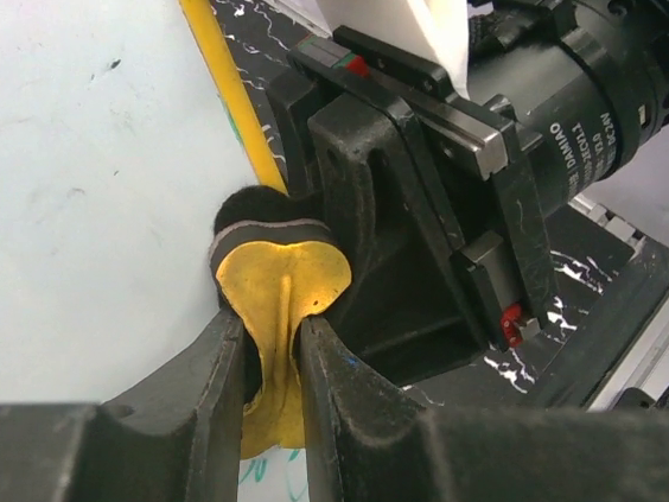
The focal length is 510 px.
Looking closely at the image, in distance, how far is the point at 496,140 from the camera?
0.108 metres

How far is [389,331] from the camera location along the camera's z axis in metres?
0.163

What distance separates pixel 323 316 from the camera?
13.2 centimetres

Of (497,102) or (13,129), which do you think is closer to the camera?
(13,129)

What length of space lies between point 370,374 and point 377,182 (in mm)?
46

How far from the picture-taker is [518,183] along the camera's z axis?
4.73 inches

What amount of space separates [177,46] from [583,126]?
10.2cm

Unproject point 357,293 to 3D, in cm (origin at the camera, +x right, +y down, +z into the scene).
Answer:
(0.6, 1.2, 14.5)

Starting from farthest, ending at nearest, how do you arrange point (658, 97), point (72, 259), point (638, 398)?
1. point (638, 398)
2. point (658, 97)
3. point (72, 259)

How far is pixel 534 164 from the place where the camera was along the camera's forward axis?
0.136 metres

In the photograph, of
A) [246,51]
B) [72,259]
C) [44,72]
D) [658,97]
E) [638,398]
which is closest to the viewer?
[44,72]

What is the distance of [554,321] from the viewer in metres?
0.422

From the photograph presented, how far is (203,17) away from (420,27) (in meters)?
0.047

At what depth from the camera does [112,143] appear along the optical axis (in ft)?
0.376

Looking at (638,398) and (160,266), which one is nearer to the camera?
(160,266)

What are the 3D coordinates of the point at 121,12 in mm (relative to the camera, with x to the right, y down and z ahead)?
(-44, -49, 102)

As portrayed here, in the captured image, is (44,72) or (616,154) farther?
(616,154)

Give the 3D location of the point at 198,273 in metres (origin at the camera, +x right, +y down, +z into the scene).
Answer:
(-0.037, 0.006, 0.138)

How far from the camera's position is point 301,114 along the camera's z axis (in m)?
0.137

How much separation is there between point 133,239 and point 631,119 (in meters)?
0.132

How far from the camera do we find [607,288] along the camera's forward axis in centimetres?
45.1

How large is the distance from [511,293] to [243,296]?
0.250 feet

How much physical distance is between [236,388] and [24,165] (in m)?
0.069
